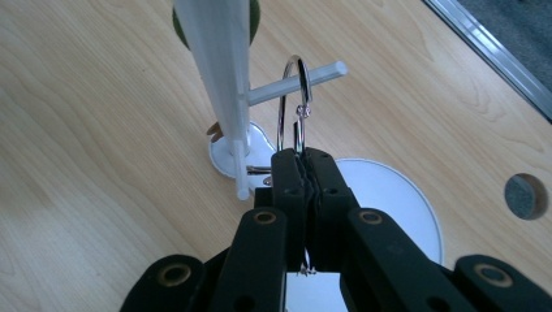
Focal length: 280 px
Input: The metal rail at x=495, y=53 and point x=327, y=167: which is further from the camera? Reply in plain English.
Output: As for the metal rail at x=495, y=53 and point x=327, y=167, the farther away is the metal rail at x=495, y=53.
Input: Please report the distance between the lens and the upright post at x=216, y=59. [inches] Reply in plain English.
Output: Judging by eye, the upright post at x=216, y=59 is 4 inches from the camera.
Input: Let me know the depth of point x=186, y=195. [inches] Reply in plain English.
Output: The estimated depth of point x=186, y=195 from the camera is 11 inches.
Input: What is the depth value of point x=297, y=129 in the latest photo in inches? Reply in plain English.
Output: Point x=297, y=129 in the latest photo sits 6 inches from the camera.
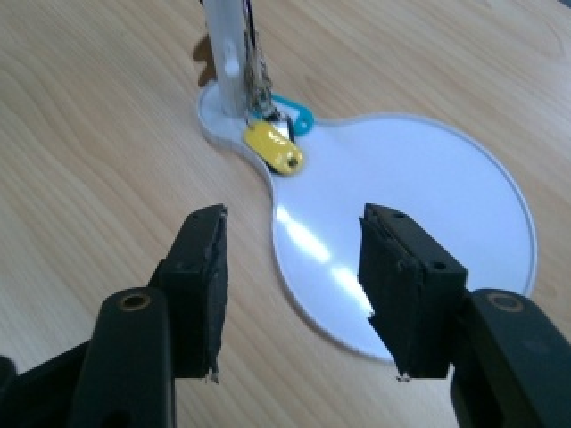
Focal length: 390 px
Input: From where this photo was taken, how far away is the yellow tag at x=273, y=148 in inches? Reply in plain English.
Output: The range from the camera to the yellow tag at x=273, y=148 is 10 inches.
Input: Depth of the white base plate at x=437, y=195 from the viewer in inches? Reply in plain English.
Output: Judging by eye, the white base plate at x=437, y=195 is 11 inches from the camera.
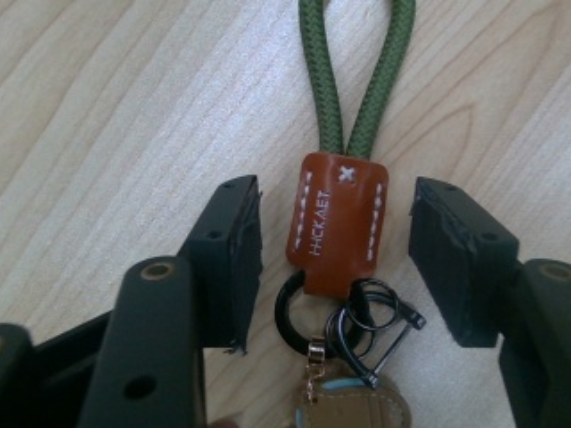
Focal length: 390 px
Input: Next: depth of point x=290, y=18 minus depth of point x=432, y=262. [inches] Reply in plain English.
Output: Subtracting the depth of point x=432, y=262 from that of point x=290, y=18 gives 1 inch.
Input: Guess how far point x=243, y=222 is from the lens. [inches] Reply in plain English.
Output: Point x=243, y=222 appears at a camera distance of 3 inches.
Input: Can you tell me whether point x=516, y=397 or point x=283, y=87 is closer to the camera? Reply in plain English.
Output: Out of point x=516, y=397 and point x=283, y=87, closest to the camera is point x=516, y=397.
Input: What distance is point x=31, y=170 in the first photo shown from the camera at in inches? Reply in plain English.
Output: Relative to the camera, point x=31, y=170 in the first photo shown sits at a depth of 11 inches.
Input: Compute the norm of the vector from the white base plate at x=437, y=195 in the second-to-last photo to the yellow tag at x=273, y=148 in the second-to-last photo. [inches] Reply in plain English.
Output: The yellow tag at x=273, y=148 in the second-to-last photo lies at a distance from the white base plate at x=437, y=195 in the second-to-last photo of about 5 inches.
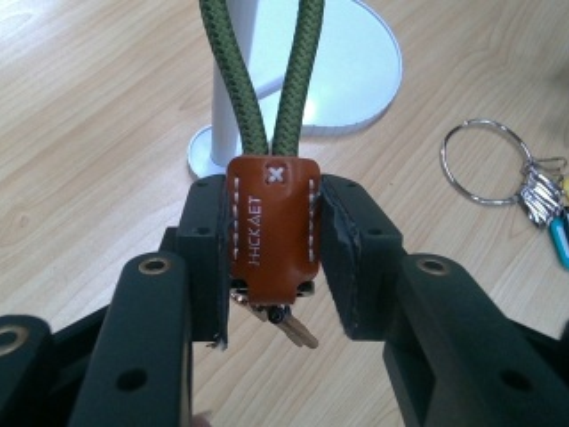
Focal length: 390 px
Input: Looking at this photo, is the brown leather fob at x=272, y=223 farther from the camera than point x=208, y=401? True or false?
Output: False
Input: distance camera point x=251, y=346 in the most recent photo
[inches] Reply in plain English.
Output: Point x=251, y=346 in the most recent photo is at a depth of 11 inches.
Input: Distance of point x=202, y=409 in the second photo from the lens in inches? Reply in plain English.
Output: Seen from the camera, point x=202, y=409 in the second photo lies at a depth of 9 inches.
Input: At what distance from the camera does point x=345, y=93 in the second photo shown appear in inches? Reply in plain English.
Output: Point x=345, y=93 in the second photo shown lies at roughly 12 inches from the camera.
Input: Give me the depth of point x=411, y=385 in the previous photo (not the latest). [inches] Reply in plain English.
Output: Point x=411, y=385 in the previous photo (not the latest) lies at roughly 5 inches from the camera.
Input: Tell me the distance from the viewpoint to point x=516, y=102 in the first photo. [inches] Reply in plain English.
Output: From where the picture was taken, point x=516, y=102 in the first photo is about 12 inches away.
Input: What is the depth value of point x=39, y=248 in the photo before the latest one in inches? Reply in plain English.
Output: Seen from the camera, point x=39, y=248 in the photo before the latest one lies at a depth of 5 inches.
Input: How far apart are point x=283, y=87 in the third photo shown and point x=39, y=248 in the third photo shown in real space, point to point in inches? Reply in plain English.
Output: The distance separating point x=283, y=87 in the third photo shown and point x=39, y=248 in the third photo shown is roughly 4 inches.
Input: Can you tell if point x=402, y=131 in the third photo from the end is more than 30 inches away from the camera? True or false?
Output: False
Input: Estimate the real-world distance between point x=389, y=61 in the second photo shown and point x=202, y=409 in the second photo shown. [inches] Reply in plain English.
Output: The vector from point x=389, y=61 in the second photo shown to point x=202, y=409 in the second photo shown has a length of 11 inches.
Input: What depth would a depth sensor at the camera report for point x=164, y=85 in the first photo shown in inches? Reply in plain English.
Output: The z-distance from the camera to point x=164, y=85 in the first photo shown is 11 inches.
